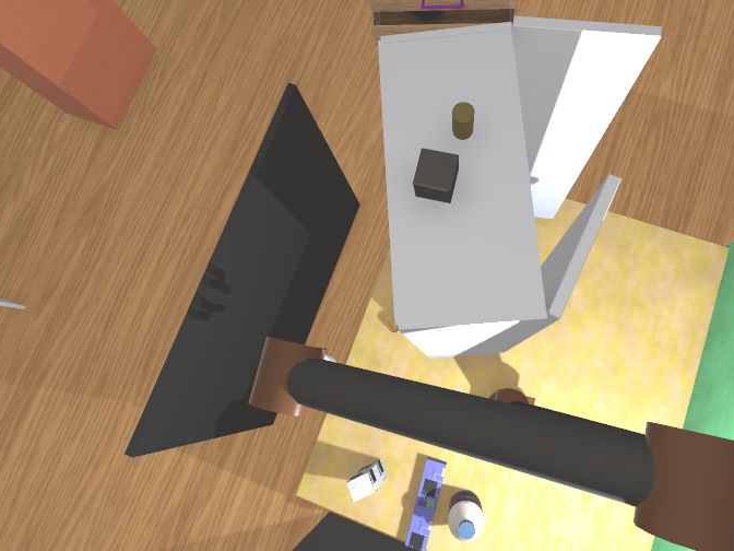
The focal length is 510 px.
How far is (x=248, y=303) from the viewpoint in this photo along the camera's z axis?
4.469 ft

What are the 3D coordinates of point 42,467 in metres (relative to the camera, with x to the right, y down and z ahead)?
(-1.188, 0.707, 2.004)

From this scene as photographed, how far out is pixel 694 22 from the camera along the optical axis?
1.925 m

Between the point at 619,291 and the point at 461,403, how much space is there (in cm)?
78.9

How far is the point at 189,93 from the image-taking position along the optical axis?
2235mm

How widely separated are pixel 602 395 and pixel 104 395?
177.6 cm

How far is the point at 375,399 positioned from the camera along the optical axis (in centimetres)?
56.6

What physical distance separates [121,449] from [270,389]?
5.286 ft

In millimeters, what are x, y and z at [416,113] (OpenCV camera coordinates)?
(58, -185, 579)

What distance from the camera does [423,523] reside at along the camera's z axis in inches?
42.11

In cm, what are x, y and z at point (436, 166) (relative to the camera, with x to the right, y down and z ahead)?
(7.2, -11.2, 52.0)

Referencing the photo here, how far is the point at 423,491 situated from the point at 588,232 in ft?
2.512

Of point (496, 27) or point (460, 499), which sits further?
point (460, 499)

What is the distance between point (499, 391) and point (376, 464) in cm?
30.2

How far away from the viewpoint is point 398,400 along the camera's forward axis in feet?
1.804

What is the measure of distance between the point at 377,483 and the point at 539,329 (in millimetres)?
550

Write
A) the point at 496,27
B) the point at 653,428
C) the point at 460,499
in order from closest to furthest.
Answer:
the point at 653,428 < the point at 496,27 < the point at 460,499

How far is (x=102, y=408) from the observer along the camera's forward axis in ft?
6.600

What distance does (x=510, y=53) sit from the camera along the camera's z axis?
0.575 meters

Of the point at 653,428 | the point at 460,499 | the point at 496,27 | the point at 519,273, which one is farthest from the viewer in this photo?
the point at 460,499

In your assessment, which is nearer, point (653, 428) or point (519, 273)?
point (653, 428)

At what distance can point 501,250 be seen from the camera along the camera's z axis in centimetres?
53.0
